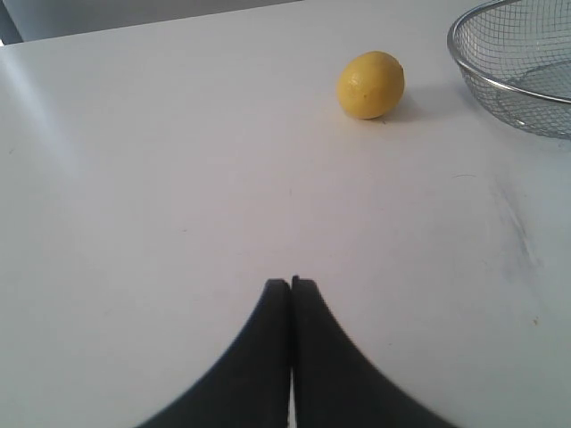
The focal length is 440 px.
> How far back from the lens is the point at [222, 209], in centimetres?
~33.8 cm
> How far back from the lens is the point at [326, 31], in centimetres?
~57.2 cm
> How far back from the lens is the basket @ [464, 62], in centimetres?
~36.4 cm
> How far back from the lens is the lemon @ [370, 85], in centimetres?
~37.3 cm
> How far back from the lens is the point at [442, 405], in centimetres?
~21.5 cm
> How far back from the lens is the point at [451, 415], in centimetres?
~21.1 cm
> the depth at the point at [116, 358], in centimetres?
~24.9 cm
